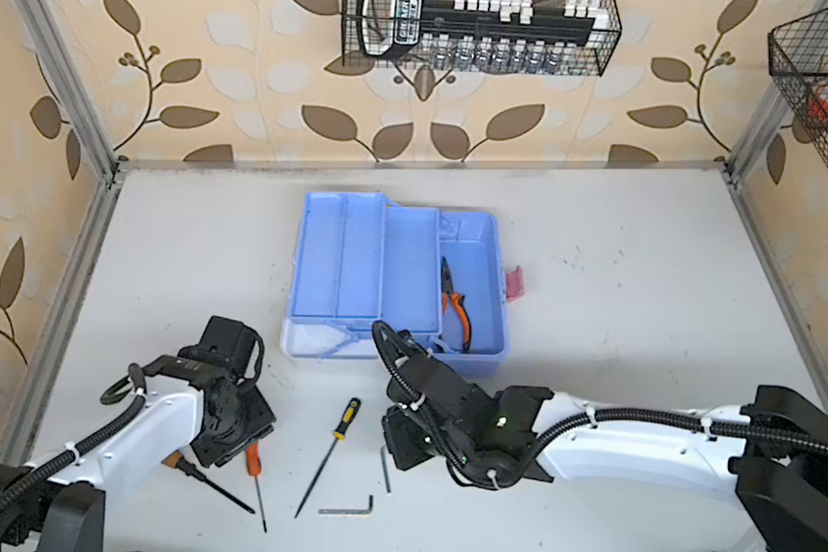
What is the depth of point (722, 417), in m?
0.493
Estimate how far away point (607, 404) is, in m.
0.569
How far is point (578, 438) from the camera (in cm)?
56.3
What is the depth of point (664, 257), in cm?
110.5
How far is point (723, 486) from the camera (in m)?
0.471
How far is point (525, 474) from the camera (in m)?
0.604
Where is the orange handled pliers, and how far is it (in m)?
(449, 298), 1.032 m
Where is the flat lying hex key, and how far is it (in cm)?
(368, 511), 84.2 cm
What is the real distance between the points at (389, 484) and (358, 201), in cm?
41.2
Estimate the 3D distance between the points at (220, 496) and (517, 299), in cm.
49.4
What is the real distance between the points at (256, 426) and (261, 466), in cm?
10.8
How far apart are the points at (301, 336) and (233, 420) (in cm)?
26.8
